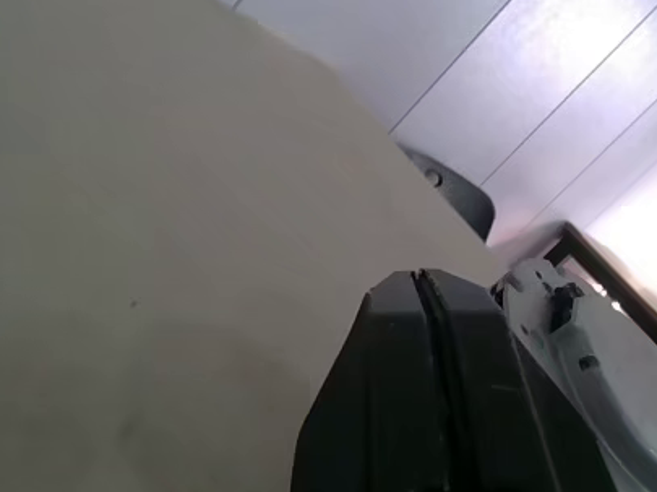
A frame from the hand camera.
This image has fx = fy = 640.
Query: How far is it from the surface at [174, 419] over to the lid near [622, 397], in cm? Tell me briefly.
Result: Roughly 12.0 cm in a straight line.
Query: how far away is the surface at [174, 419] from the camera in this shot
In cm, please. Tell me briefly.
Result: 18.5 cm from the camera.
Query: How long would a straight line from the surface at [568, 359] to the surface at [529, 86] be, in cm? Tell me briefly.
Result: Roughly 103.4 cm.
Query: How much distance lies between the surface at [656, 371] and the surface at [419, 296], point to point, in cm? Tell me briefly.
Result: Roughly 12.9 cm.
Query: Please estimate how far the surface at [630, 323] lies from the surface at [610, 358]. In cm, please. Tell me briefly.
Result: I get 3.3 cm.
